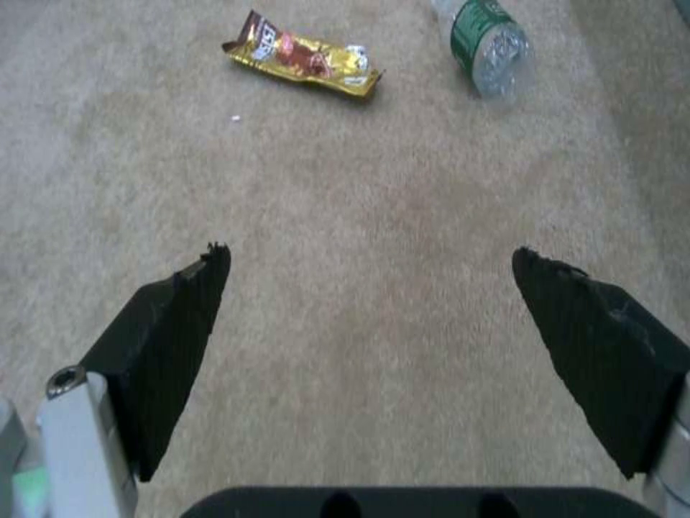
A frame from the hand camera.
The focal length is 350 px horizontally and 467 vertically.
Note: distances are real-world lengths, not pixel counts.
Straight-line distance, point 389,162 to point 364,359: 16.2 cm.
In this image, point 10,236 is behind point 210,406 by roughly 9.1 cm.
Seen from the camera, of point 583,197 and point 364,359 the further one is point 583,197.
